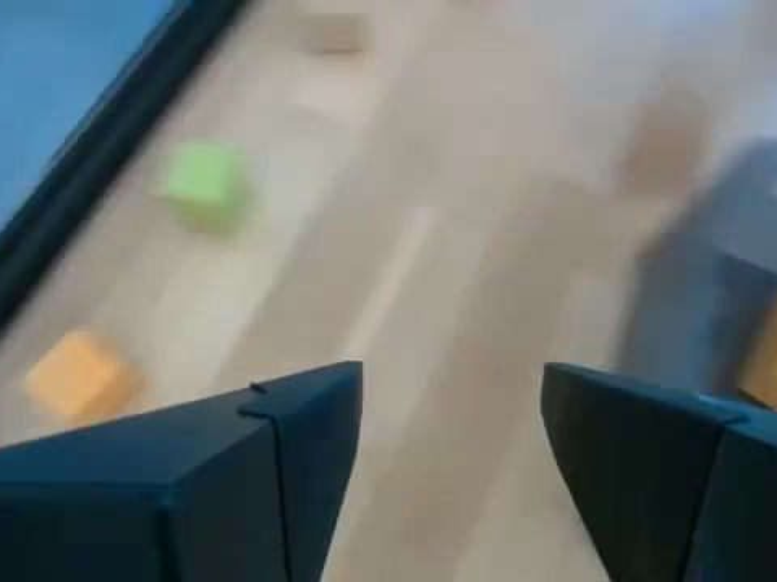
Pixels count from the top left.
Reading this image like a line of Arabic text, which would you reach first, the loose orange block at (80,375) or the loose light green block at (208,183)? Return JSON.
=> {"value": "the loose light green block"}
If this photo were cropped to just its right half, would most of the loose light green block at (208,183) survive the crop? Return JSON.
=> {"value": "no"}
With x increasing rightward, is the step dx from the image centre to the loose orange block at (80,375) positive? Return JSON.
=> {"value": "no"}
